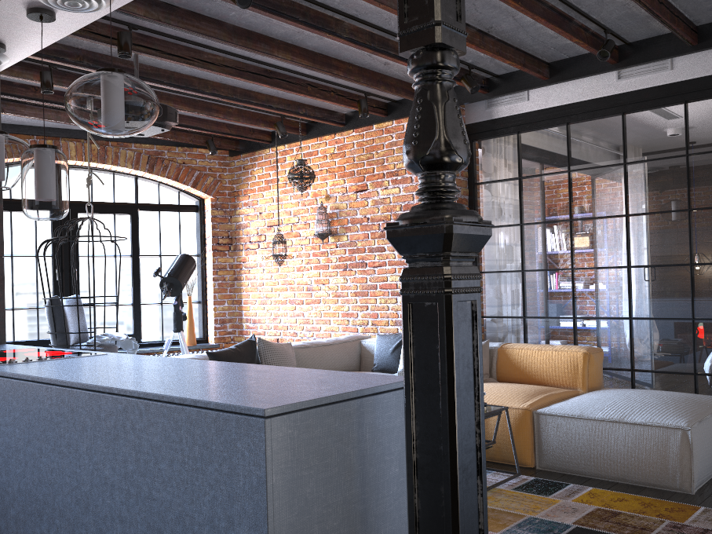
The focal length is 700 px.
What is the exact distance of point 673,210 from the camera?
483cm

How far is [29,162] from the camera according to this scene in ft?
10.2

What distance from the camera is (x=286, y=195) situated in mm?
7151

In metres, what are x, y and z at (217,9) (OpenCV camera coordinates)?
(-0.80, -1.48, 4.03)

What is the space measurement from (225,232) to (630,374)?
450 cm

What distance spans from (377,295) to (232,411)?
4683 millimetres

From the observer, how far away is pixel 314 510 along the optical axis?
1.71 meters

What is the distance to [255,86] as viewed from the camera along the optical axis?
5.61 metres

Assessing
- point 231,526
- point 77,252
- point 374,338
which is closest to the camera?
point 231,526

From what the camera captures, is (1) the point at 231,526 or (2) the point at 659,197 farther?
(2) the point at 659,197

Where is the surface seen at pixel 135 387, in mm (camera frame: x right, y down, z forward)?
(-644, 352, 2036)

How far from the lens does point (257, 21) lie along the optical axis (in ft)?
13.9

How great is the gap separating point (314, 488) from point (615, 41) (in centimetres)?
413

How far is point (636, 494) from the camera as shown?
3552 millimetres

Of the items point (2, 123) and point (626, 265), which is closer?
point (626, 265)

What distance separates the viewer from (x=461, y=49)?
171cm

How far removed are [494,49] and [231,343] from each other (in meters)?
4.47

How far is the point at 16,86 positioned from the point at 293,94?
2126 millimetres

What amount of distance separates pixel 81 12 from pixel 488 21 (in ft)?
7.86

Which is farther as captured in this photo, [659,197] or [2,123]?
[2,123]

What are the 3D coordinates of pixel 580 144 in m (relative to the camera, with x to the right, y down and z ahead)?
(1.71, -0.93, 5.28)

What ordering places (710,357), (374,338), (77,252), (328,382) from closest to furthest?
(328,382)
(710,357)
(374,338)
(77,252)

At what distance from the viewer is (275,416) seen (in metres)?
1.64
